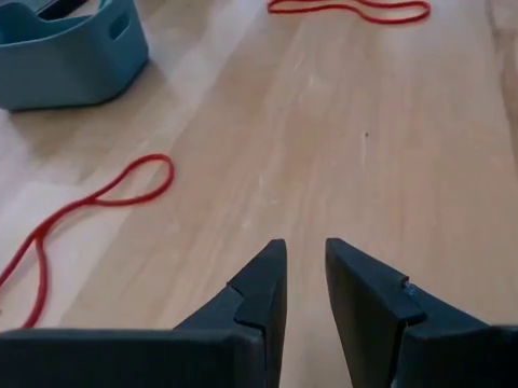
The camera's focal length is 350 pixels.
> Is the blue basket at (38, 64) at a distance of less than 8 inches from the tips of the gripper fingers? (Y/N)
N
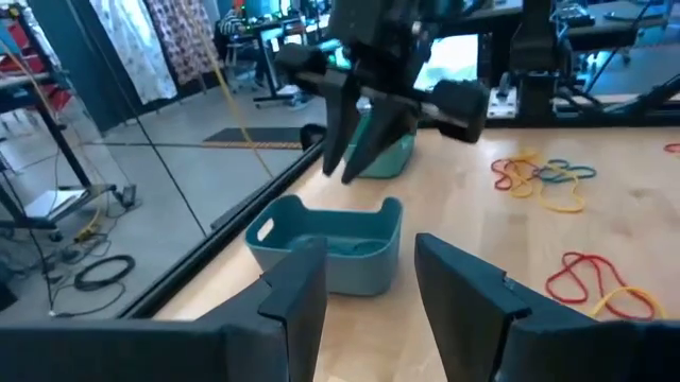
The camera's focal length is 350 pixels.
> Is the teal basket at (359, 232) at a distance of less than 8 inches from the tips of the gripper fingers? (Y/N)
N
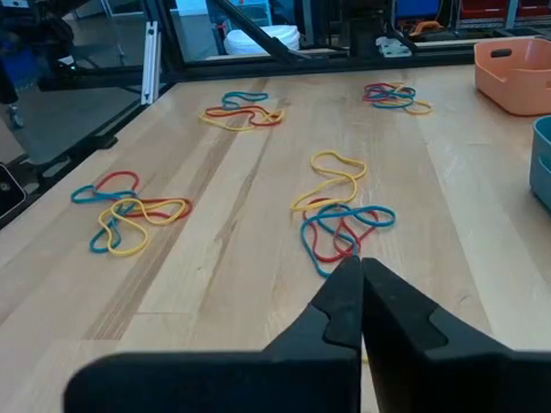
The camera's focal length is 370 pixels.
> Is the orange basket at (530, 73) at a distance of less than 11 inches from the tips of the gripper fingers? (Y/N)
N
